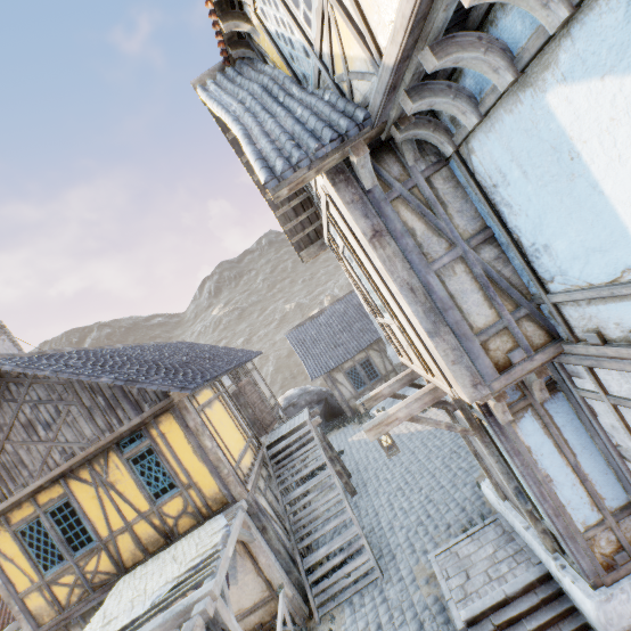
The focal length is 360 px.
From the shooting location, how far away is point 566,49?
221 cm

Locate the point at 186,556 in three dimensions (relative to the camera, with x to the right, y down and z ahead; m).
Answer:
(-2.58, 4.82, 7.24)

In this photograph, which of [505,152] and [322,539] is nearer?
[505,152]

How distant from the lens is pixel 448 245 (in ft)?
12.8

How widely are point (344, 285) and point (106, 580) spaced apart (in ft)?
234

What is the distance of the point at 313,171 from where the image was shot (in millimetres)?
3622

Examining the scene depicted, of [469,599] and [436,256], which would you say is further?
[469,599]

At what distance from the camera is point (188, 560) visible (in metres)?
6.98

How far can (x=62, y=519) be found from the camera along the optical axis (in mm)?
8638

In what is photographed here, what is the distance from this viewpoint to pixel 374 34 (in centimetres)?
281

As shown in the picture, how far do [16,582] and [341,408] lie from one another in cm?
1591

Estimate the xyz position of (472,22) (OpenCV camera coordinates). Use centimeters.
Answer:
(113, -210, 263)

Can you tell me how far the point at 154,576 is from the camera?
23.7 ft

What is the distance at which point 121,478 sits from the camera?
872cm

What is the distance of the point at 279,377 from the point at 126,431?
47.1 meters

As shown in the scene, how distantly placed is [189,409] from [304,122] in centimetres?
722

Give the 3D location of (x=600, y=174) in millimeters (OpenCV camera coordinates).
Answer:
(1930, -949, 2453)

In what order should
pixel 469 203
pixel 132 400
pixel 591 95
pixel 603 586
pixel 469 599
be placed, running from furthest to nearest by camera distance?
pixel 132 400 → pixel 469 599 → pixel 603 586 → pixel 469 203 → pixel 591 95

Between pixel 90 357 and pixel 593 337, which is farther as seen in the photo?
pixel 90 357

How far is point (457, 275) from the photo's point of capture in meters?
3.90

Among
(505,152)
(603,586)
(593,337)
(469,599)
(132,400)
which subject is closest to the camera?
(505,152)

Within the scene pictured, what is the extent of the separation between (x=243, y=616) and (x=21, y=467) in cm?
627

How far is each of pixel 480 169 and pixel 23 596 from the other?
497 inches
